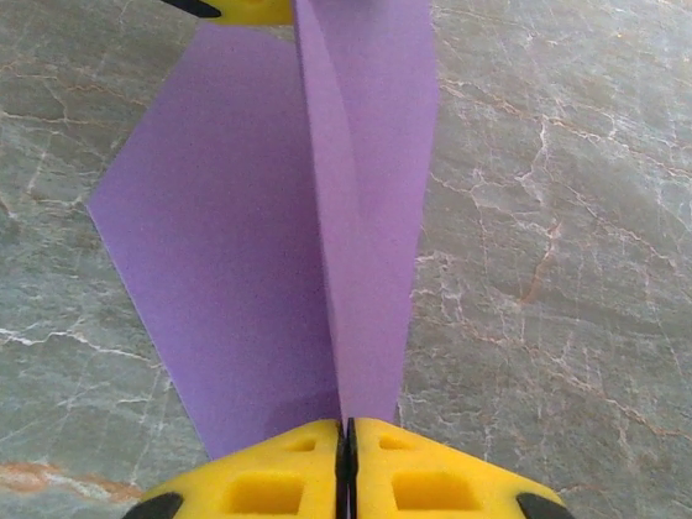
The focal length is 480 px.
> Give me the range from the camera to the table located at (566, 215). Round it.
It's roughly 18 centimeters from the lens.
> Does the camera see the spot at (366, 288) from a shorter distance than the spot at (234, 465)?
No
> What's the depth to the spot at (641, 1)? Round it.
Around 29 centimeters.
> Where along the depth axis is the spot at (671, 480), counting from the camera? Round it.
It's roughly 14 centimeters from the lens.
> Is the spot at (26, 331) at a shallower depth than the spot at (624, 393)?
Yes
